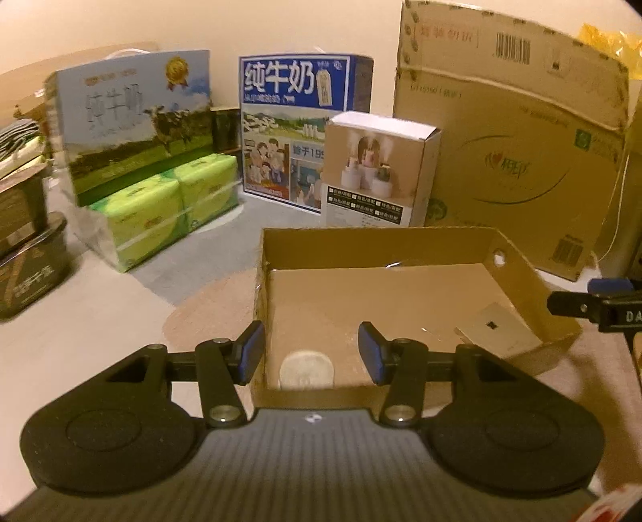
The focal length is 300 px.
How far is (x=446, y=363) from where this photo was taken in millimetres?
88

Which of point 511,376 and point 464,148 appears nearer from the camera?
point 511,376

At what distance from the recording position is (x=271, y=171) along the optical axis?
0.545 m

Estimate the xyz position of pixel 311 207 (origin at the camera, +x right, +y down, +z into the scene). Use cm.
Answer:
(-0.4, -8.5, 53.9)

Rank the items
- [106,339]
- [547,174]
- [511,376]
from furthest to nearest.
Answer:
[547,174] → [106,339] → [511,376]

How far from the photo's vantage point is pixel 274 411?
0.061m

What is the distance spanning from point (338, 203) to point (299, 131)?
0.523ft

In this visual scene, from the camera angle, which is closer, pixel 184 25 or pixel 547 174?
pixel 547 174

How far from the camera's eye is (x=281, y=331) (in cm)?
30.6

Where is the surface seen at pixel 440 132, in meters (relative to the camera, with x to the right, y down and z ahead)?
(0.191, -0.183, 0.394)

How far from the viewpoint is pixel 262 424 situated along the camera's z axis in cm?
5.7

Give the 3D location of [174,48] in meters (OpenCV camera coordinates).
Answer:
(-0.760, -1.127, 1.224)

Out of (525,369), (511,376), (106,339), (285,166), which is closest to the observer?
(511,376)

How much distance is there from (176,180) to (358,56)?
13.16 inches

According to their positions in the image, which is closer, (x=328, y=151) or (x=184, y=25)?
(x=328, y=151)

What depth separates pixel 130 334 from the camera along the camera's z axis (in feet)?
0.925

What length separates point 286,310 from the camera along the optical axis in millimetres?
332

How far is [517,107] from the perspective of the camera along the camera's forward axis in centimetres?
32.4

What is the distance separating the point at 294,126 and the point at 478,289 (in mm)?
389

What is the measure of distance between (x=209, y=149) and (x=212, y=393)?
524 millimetres

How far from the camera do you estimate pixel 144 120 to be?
1.210 feet

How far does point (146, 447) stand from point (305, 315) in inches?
11.29

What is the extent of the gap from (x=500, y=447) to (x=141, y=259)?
1.471 feet
